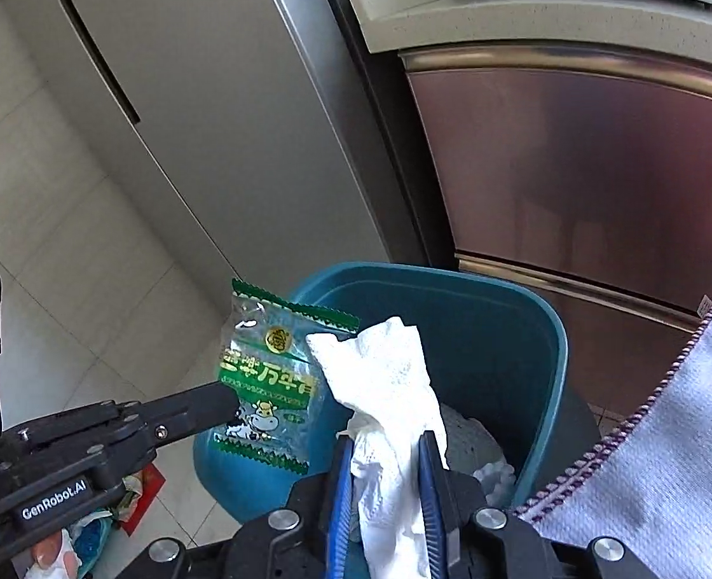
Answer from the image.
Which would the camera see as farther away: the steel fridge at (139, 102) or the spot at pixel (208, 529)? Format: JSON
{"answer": "spot at pixel (208, 529)"}
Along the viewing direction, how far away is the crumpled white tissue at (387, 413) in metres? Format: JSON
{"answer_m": 0.119}
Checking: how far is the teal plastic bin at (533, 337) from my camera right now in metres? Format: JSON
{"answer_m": 0.207}
